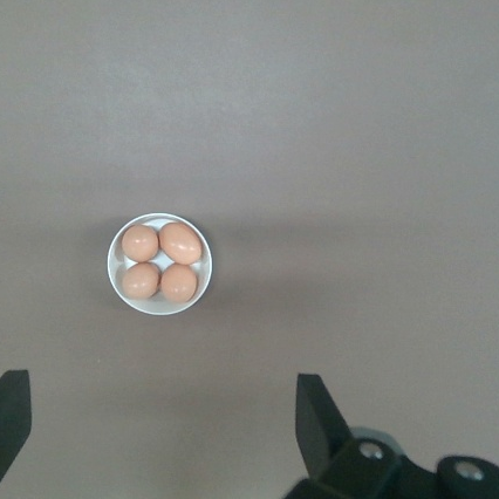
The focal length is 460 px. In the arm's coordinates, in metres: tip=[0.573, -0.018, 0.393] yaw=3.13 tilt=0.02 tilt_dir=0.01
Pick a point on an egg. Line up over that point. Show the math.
Egg: at (179, 241)
Spot straight below the gripper: (191, 235)
Offset right in the image ≈ -0.013 m
Offset up in the image ≈ -0.006 m
Image right, in the arm's axes = (cos(yaw), sin(yaw)) = (cos(3.13), sin(3.13)) = (-1.000, 0.012)
Image up, in the arm's axes = (-sin(yaw), cos(yaw)) = (-0.012, -1.000)
Move = offset right * image right + offset up * image up = -0.013 * (-1.000, 0.012) + (-0.006) * (-0.012, -1.000) = (0.013, 0.006) m
Goal = tip + move = (0.573, -0.018) + (0.013, 0.006) = (0.586, -0.012) m
Length of the move = sqrt(0.013^2 + 0.006^2) = 0.014 m
Lined up before the move (within 0.02 m)? 0.014 < 0.02, so yes
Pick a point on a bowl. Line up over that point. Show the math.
Bowl: at (156, 306)
Spot straight below the gripper: (191, 235)
Offset right in the image ≈ -0.043 m
Offset up in the image ≈ -0.085 m
Image right, in the arm's axes = (cos(yaw), sin(yaw)) = (cos(3.13), sin(3.13)) = (-1.000, 0.012)
Image up, in the arm's axes = (-sin(yaw), cos(yaw)) = (-0.012, -1.000)
Move = offset right * image right + offset up * image up = -0.043 * (-1.000, 0.012) + (-0.085) * (-0.012, -1.000) = (0.044, 0.084) m
Goal = tip + move = (0.573, -0.018) + (0.044, 0.084) = (0.617, 0.066) m
Length of the move = sqrt(0.044^2 + 0.084^2) = 0.095 m
Lined up before the move (within 0.02 m)? 0.095 >= 0.02, so no
